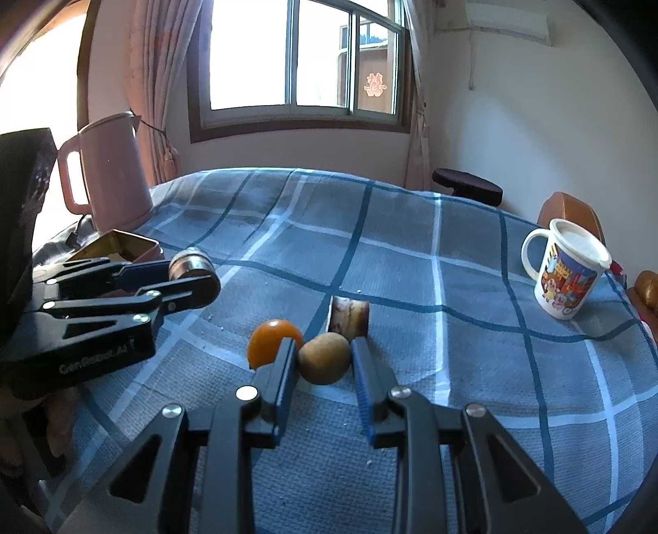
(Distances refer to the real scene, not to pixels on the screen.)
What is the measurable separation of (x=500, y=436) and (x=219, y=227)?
381mm

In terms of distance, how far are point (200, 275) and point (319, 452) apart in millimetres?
129

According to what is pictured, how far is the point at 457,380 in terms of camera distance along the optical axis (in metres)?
0.15

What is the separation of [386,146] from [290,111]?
0.95 metres

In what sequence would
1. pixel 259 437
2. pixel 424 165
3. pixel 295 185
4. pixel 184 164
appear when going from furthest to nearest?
pixel 424 165 → pixel 184 164 → pixel 295 185 → pixel 259 437

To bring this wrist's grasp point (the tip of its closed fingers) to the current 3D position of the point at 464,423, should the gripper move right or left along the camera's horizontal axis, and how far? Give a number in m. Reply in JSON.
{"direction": "right", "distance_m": 0.043}

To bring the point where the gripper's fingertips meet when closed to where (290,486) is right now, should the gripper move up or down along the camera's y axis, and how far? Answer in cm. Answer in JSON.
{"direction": "down", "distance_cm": 7.5}

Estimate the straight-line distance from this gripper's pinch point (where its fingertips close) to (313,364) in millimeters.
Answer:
22

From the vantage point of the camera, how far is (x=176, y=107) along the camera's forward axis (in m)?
0.79

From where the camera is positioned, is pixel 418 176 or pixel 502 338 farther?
pixel 418 176

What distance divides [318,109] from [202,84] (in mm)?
790

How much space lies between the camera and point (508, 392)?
14.1 centimetres

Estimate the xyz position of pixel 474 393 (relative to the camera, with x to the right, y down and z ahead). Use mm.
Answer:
(111, 81, 144)

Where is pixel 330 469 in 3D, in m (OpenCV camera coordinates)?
(0.005, 0.105, 0.112)

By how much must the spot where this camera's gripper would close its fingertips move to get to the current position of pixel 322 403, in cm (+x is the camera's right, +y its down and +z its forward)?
(-0.1, 4.1, 1.9)

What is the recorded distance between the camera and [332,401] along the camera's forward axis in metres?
0.15

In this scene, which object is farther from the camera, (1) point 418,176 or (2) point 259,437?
(1) point 418,176

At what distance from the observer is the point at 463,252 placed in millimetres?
290

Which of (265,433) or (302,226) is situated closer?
(265,433)

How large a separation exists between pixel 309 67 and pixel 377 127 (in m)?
0.75

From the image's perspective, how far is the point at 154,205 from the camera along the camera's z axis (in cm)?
44.1

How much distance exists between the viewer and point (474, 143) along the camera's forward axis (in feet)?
5.75

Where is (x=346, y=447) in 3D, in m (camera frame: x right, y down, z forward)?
(0.014, 0.097, 0.123)

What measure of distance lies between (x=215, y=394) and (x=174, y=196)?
432 mm

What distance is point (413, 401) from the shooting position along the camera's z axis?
7.1cm

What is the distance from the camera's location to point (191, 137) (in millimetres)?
927

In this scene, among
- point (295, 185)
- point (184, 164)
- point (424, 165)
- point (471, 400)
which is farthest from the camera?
point (424, 165)
